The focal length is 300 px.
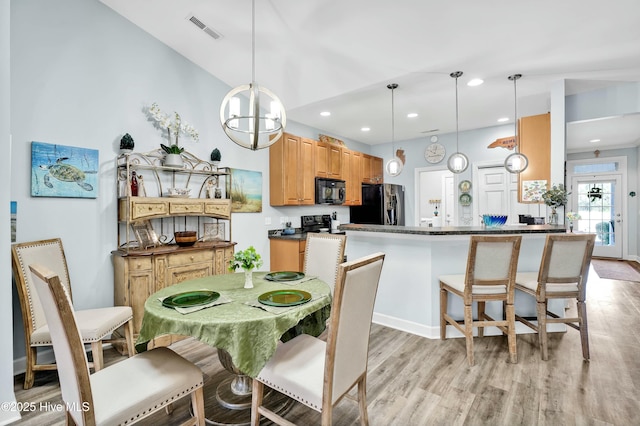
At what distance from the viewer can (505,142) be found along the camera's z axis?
17.0ft

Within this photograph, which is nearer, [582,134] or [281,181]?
[281,181]

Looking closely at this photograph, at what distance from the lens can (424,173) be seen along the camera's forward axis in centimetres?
696

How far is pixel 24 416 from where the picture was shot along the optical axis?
6.05ft

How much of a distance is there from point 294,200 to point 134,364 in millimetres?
3225

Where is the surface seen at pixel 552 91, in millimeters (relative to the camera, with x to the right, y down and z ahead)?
(2812, -1470, 3627)

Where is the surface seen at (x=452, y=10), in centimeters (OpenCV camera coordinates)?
(106, -162, 239)

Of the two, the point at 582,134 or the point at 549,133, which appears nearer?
the point at 549,133

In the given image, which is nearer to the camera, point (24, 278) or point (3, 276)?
point (3, 276)

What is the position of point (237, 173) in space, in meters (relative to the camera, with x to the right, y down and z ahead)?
(-1.11, -0.53, 4.02)

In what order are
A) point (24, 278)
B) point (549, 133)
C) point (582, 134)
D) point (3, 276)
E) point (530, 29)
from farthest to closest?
point (582, 134)
point (549, 133)
point (530, 29)
point (24, 278)
point (3, 276)

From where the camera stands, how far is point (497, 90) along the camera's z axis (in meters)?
3.75

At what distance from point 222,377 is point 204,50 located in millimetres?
3200

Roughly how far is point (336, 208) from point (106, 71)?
410 cm

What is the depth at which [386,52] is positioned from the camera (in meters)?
2.96

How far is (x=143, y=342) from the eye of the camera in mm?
1600

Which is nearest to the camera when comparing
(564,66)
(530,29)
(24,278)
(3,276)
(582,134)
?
(3,276)

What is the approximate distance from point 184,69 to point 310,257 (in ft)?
8.52

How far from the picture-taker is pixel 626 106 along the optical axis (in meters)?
3.58

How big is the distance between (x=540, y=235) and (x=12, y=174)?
14.9ft

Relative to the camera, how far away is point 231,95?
215cm

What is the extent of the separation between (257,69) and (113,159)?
182 centimetres

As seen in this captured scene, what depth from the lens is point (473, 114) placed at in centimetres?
467
